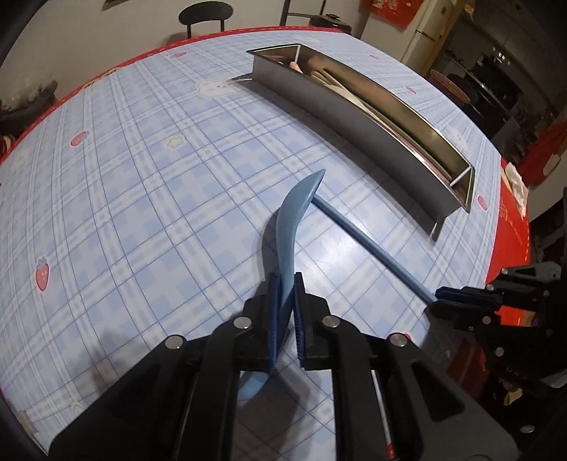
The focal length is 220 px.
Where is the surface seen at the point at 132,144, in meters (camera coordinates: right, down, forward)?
(-0.143, -0.078, 0.159)

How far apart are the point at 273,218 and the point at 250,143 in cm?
7.4

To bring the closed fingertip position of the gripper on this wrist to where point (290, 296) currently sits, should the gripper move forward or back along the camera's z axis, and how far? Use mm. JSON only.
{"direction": "back", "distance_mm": 18}

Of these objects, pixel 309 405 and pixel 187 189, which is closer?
pixel 309 405

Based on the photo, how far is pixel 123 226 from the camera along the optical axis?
0.127m

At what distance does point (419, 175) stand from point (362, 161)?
5.6cm

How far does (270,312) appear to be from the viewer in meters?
0.086

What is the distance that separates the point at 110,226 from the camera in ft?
0.409

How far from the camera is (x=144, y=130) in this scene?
0.168m

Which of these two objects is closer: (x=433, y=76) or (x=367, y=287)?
(x=367, y=287)

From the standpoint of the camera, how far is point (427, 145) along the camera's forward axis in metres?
0.207

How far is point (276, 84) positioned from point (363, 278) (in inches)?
8.63

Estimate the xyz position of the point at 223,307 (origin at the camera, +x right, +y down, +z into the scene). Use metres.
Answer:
(-0.035, 0.047, 0.119)

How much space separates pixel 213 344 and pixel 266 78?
26.2cm

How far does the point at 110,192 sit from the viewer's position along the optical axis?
13.5 cm

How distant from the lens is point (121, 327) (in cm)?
9.9

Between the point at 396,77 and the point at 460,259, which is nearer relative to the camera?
the point at 460,259

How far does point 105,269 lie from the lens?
11.1cm

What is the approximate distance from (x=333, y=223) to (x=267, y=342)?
104mm

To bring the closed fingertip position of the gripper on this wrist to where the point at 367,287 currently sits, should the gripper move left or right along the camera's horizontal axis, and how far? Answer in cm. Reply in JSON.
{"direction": "right", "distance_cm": 5.8}

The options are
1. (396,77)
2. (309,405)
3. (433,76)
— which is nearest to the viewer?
(309,405)

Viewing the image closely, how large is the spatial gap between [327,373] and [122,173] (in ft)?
0.709

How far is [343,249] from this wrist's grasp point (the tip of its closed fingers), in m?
0.050

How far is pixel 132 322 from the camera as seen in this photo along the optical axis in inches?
4.04

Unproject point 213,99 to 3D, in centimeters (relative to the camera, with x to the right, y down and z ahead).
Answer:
(-7.7, -14.0, 20.0)

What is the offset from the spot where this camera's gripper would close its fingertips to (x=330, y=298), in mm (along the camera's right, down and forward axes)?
(30, 10, 1)

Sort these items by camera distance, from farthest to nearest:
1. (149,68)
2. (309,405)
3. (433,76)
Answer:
(433,76) > (149,68) > (309,405)
